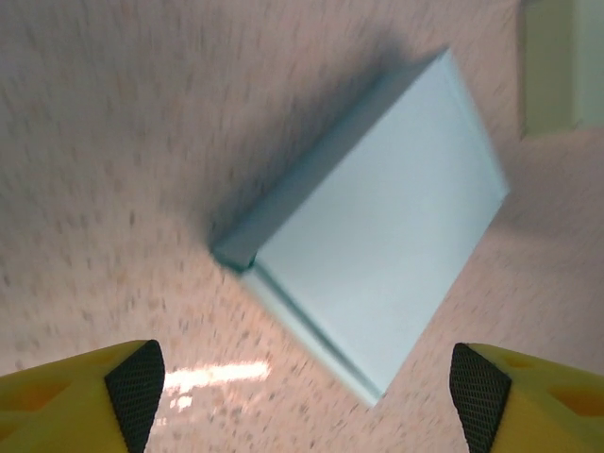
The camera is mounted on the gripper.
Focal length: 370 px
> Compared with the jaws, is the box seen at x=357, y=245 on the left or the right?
right
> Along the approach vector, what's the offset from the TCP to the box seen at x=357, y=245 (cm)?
7.3
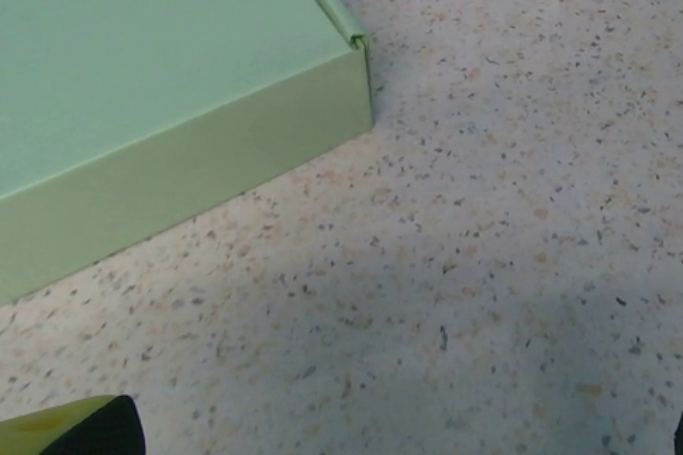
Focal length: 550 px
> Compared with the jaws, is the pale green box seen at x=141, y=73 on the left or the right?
left
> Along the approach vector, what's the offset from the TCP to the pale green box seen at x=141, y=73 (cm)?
10.6
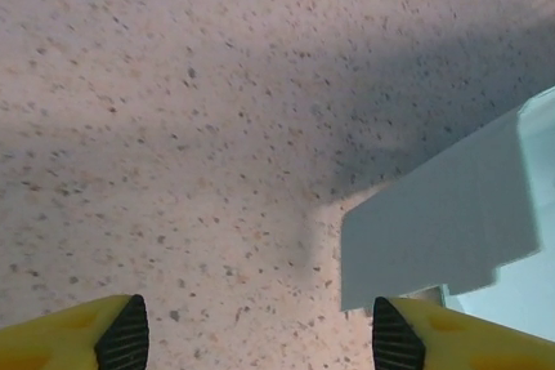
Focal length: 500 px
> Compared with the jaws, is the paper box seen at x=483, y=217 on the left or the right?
right
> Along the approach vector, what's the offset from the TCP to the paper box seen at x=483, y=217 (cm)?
5.7
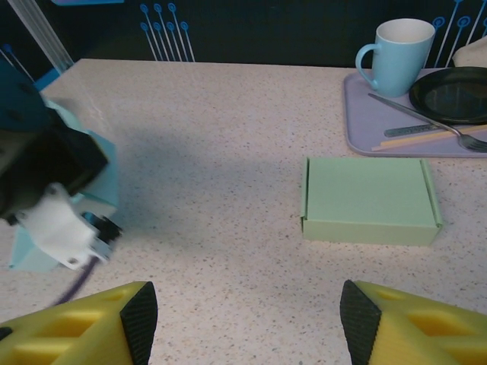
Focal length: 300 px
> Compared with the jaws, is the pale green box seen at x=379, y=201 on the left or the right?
right
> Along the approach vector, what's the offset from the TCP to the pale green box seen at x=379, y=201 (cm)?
23.8
